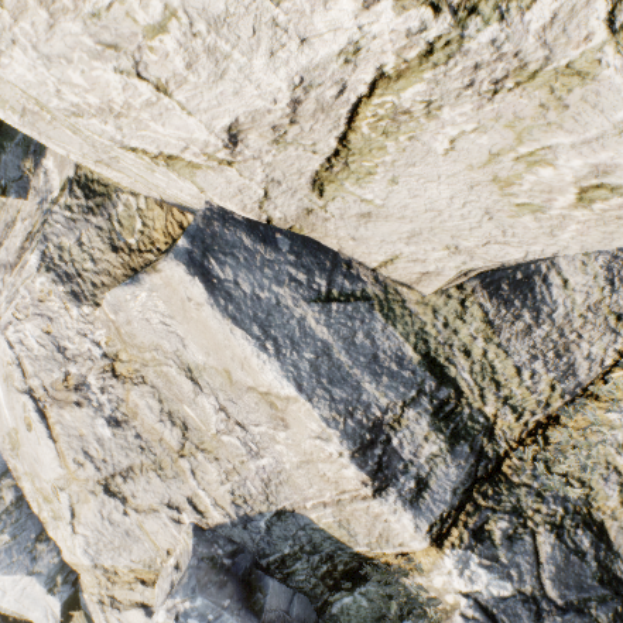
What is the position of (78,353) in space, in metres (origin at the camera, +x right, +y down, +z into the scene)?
(-4.11, 0.77, 7.64)

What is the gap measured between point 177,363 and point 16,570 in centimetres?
704

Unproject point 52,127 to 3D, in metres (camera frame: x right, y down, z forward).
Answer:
(-3.34, -2.32, 5.91)

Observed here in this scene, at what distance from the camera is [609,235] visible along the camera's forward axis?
3886mm

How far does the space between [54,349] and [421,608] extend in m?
7.39

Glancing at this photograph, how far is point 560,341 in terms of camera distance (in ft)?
18.9

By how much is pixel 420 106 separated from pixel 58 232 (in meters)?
6.07

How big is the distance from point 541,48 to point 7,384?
32.2 ft

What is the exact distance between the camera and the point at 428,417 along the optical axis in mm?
6003

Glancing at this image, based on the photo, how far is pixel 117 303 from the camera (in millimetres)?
6767

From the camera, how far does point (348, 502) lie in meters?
6.20

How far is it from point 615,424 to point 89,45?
7024 mm

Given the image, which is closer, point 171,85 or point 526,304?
point 171,85

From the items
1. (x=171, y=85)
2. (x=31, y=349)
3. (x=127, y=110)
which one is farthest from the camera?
(x=31, y=349)

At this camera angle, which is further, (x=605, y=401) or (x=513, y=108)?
(x=605, y=401)

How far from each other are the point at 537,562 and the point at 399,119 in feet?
19.2

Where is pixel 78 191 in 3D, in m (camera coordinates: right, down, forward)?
(-3.63, -1.82, 7.04)

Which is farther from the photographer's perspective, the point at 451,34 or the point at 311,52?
the point at 311,52

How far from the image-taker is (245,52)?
3617mm

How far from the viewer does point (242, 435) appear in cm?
670

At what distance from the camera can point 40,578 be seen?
8896mm

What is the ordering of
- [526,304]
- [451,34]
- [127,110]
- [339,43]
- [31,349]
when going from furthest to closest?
[31,349] → [526,304] → [127,110] → [339,43] → [451,34]

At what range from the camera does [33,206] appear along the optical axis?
7.68 m
